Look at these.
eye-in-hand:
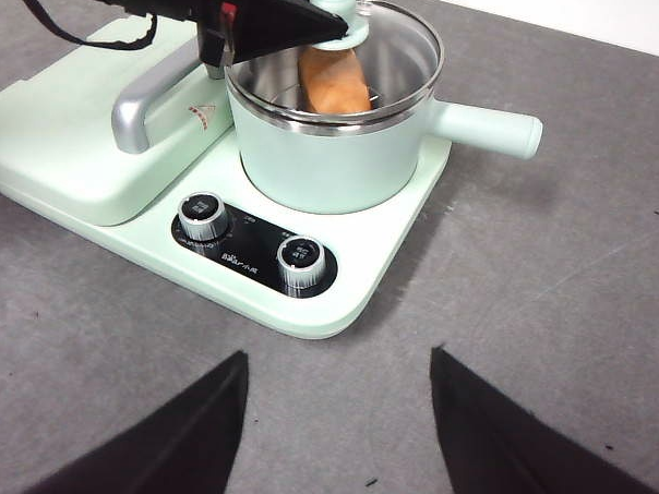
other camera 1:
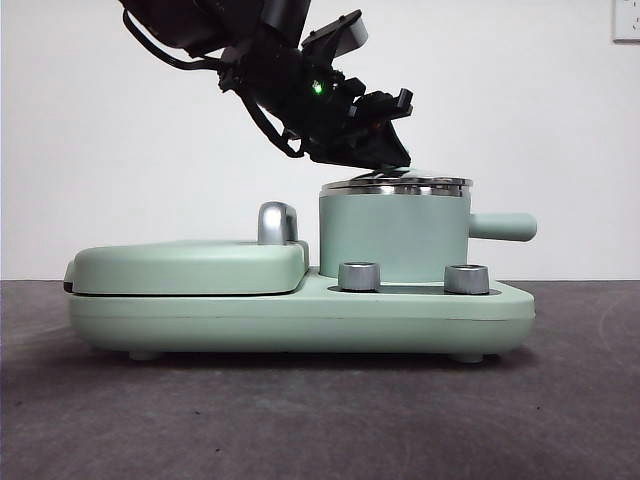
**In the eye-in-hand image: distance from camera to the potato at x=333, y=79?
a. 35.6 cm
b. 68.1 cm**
a.

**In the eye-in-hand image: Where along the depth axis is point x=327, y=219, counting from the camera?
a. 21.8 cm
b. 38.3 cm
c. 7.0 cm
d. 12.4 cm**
b.

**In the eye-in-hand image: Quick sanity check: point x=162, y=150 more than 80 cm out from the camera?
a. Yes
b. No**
b.

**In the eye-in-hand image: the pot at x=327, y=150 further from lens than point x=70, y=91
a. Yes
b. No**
b.

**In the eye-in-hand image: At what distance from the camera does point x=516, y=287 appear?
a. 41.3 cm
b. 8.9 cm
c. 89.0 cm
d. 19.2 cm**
a.

